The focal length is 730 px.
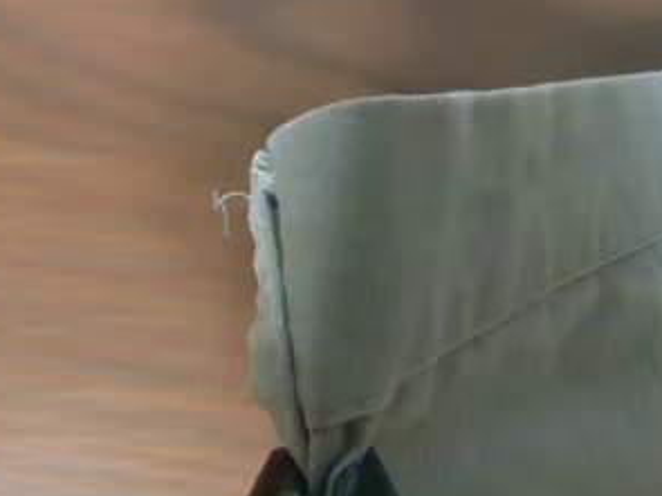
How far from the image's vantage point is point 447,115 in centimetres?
22.6

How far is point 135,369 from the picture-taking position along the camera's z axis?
0.649 ft

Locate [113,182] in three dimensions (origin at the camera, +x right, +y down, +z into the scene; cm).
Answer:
(-6.2, -1.9, 20.6)

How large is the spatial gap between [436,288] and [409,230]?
0.019 meters

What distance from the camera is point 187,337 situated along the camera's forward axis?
0.202 m

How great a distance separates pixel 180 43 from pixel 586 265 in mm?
142

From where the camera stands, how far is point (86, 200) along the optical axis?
0.204 m

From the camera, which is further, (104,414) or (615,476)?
(615,476)

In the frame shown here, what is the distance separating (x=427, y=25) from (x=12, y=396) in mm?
165

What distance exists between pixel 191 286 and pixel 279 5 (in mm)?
92

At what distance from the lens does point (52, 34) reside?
0.211 meters

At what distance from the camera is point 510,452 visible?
0.211 metres

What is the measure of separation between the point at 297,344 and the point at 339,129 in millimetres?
65

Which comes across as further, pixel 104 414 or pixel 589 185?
pixel 589 185

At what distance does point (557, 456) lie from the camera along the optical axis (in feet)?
0.701

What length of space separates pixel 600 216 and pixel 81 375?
0.162m

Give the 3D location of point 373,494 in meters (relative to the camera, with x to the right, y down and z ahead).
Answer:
(0.005, 0.026, 0.078)

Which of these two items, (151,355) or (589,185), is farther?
(589,185)

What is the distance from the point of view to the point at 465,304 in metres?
0.217

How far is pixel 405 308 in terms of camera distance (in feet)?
0.698

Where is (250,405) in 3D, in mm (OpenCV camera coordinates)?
(-22, 43, 201)
